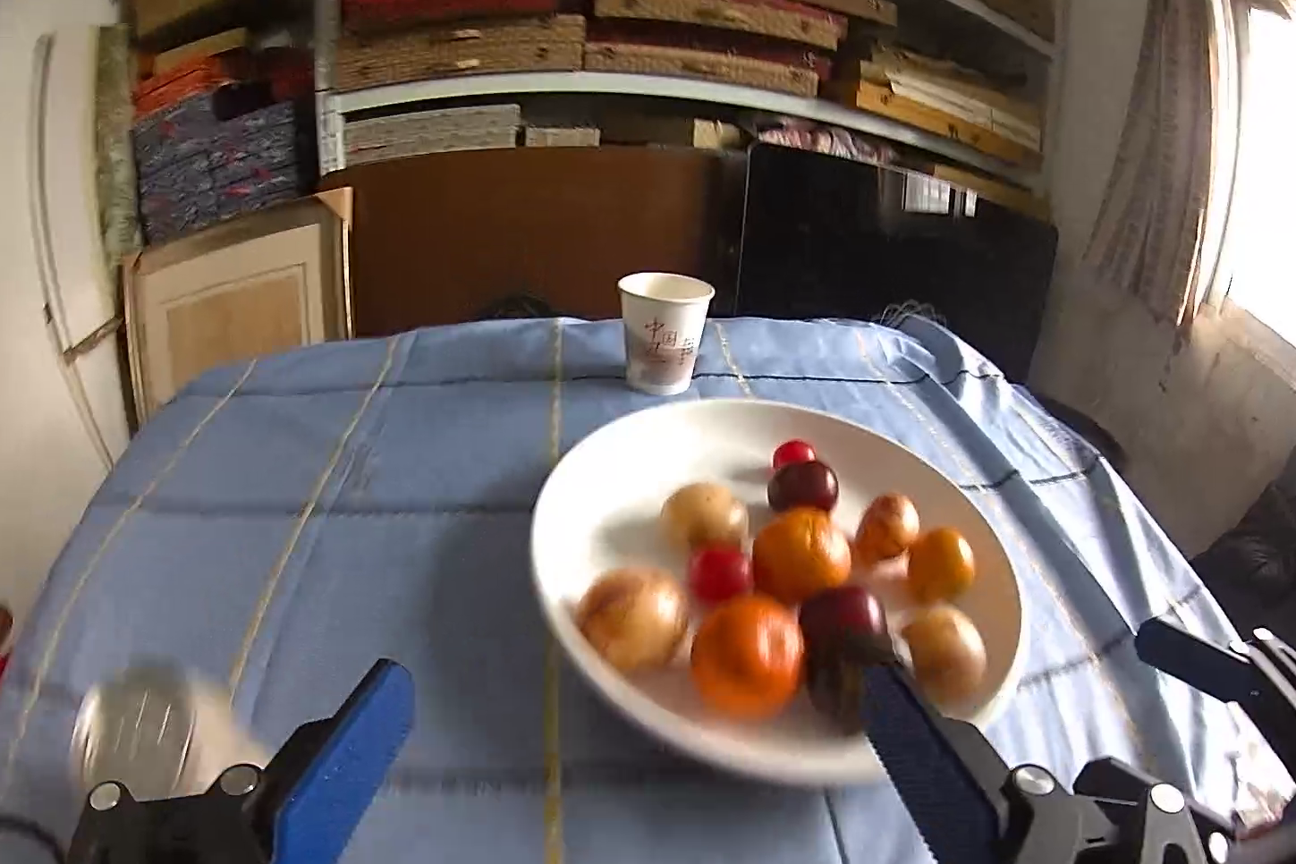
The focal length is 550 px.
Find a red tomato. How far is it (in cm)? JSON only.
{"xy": [721, 571], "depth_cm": 24.3}
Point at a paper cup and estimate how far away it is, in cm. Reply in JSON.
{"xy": [666, 309], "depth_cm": 37.7}
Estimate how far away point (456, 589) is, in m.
0.264
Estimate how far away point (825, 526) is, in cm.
24.5
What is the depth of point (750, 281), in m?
1.128
